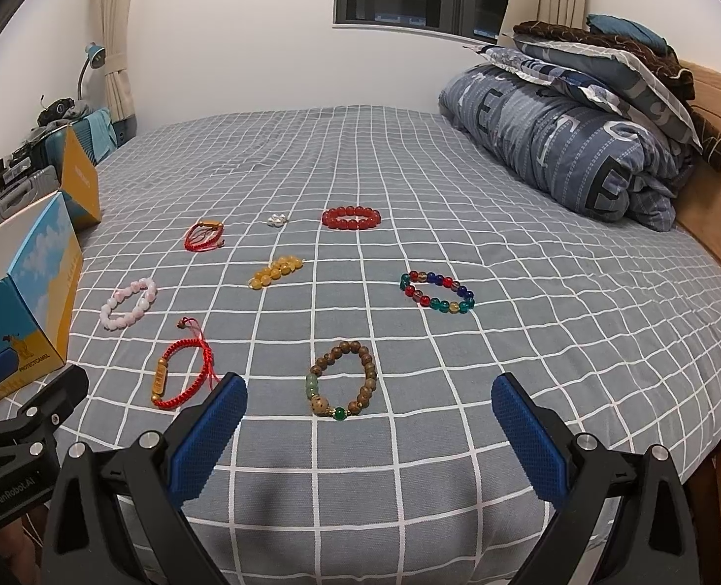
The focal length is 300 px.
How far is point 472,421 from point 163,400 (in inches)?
8.76

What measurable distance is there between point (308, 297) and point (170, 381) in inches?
5.82

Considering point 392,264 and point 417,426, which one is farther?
point 392,264

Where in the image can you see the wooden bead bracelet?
(343, 382)

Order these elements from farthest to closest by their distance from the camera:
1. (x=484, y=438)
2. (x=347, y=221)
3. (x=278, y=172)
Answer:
(x=278, y=172)
(x=347, y=221)
(x=484, y=438)

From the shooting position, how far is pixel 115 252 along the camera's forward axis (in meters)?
0.338

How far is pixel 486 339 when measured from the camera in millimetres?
250

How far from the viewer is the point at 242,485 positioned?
0.472ft

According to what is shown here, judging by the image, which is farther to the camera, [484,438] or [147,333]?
[147,333]

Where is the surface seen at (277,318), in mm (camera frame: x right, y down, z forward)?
(-74, 23, 262)

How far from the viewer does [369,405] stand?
0.196 m

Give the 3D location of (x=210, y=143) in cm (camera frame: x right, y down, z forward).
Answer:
(-51.7, -50.7, 85.6)

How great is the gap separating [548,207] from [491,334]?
1.405ft

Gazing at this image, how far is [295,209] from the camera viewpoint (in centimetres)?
44.6

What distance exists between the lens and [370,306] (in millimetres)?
279

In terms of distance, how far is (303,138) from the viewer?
866 millimetres

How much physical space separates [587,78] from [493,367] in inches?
25.80

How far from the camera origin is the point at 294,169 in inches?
25.37
